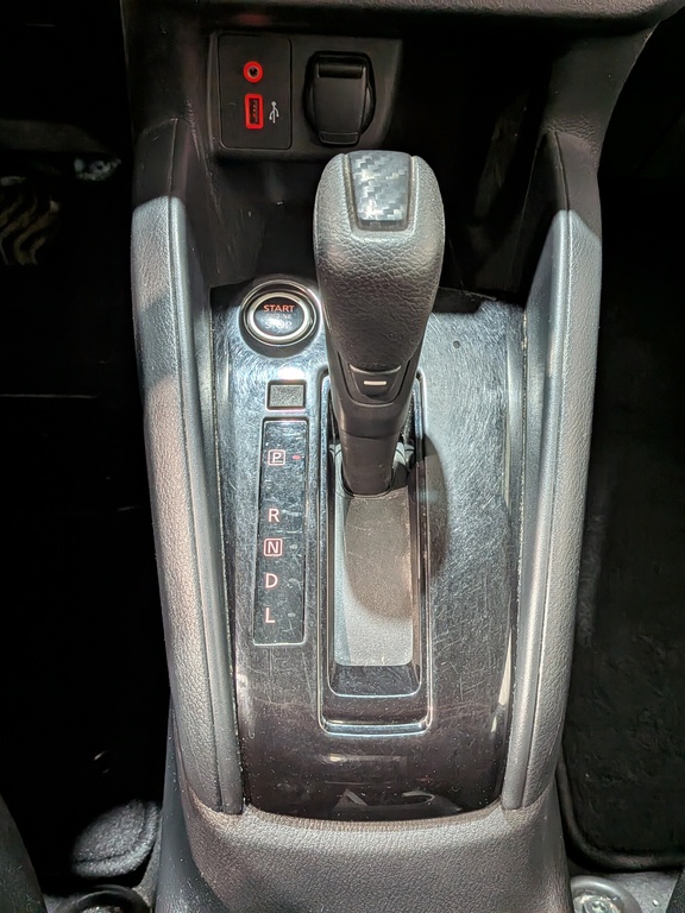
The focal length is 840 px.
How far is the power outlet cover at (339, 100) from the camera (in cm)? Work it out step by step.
Edge pixels: (339, 55), (339, 146)
Actual span ≈ 5.0 cm
Span in pixels = 146 − 55 = 91 px
Distance from the camera = focal length × actual span ÷ span in pixels = 840 × 5.0 ÷ 91 = 46.2 cm
